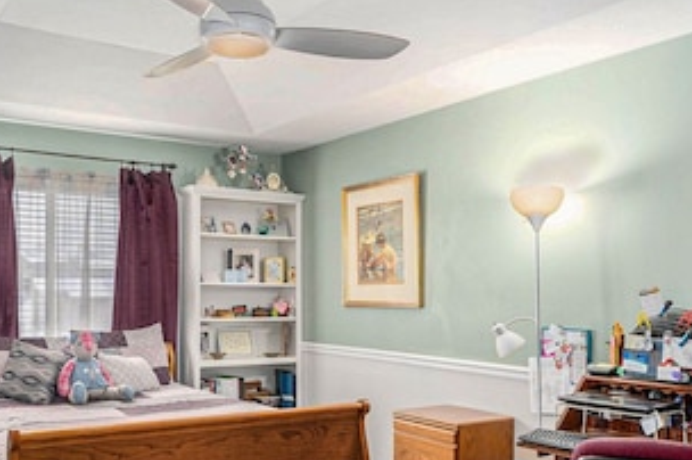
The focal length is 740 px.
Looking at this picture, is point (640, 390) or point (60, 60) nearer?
point (640, 390)

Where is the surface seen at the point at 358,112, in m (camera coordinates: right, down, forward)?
(0.06, -0.75, 4.95)

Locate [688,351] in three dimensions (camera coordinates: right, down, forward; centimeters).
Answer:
(144, 53, 330)

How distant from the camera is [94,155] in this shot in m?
5.28

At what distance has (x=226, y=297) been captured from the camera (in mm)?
5869

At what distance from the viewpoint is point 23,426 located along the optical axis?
3334 mm

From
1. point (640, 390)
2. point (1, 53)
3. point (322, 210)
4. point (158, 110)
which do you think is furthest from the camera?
point (322, 210)

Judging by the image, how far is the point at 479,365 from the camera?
4467mm

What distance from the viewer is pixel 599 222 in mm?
4003

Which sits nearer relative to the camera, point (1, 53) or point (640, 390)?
point (640, 390)

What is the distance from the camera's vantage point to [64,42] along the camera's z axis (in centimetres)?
412

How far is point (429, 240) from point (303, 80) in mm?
1304

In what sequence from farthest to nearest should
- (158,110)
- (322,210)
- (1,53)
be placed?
(322,210)
(158,110)
(1,53)

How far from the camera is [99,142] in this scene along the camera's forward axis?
5.31 m

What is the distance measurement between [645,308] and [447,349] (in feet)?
4.54

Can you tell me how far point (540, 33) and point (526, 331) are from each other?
1626 millimetres

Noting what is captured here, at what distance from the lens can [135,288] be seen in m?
5.26

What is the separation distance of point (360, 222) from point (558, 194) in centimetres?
185

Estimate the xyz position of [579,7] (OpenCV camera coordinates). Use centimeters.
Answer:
(96, -92, 333)

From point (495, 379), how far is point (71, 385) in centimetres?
247

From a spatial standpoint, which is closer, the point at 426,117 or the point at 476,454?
the point at 476,454

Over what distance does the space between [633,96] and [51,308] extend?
150 inches

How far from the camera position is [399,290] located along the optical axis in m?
5.09
